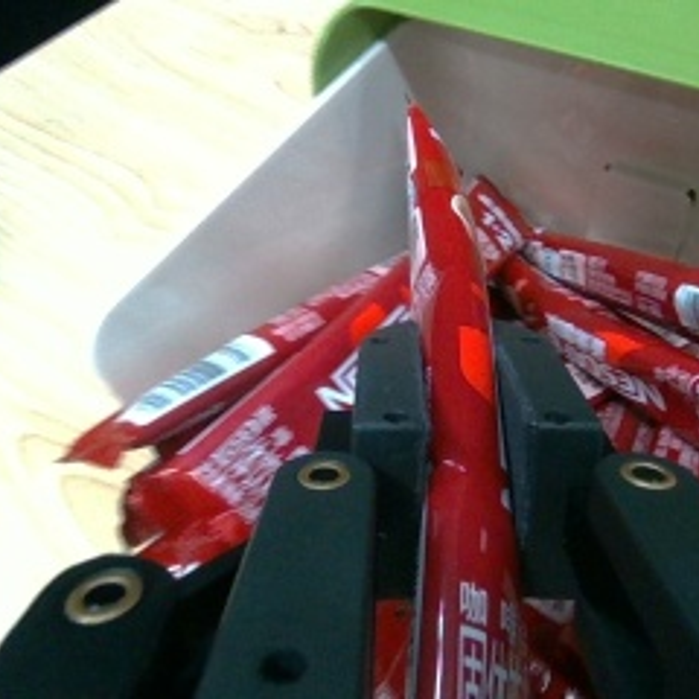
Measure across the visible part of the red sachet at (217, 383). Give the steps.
Real span: about 6.8 cm
Edge pixels: (87, 462), (355, 301)
Span in the image = sqrt((355 - 87)^2 + (462 - 301)^2) = 313 px
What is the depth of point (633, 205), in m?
0.181
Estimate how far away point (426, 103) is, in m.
0.179
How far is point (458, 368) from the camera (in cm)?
9.2
